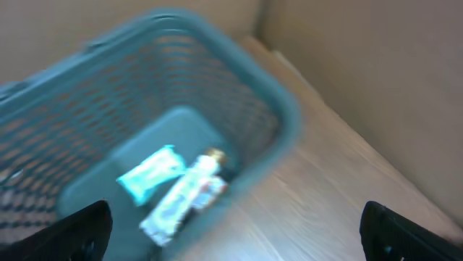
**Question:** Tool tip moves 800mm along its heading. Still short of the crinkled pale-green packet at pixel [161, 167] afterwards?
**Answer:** no

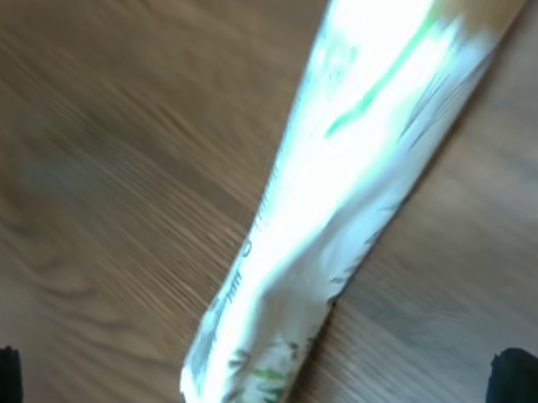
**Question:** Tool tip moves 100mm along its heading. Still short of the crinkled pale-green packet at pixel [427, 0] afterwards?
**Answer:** no

